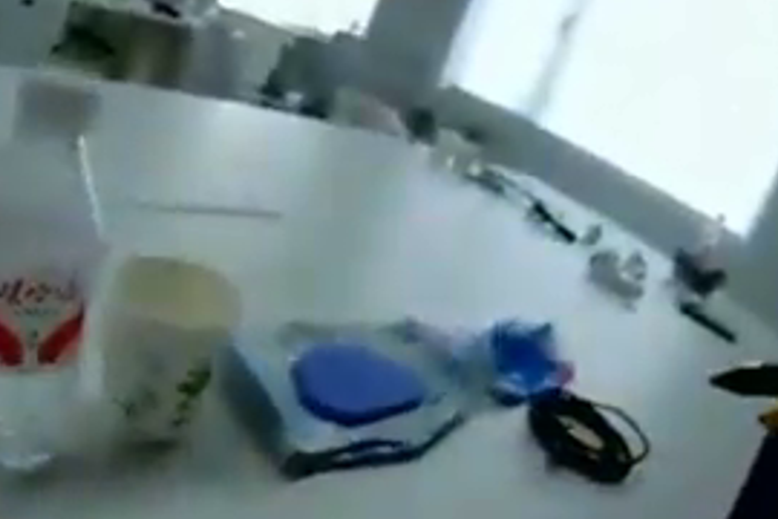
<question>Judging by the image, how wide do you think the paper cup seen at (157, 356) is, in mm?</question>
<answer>roughly 55 millimeters</answer>
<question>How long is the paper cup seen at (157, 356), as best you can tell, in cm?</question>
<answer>It measures roughly 9.7 centimeters.</answer>
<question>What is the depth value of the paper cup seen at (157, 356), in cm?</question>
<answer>Somewhere near 27.2 centimeters.</answer>
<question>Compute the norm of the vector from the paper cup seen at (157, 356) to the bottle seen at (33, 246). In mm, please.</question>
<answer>It's about 86 millimeters.</answer>
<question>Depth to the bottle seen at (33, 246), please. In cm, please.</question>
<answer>Its depth is about 20.7 centimeters.</answer>
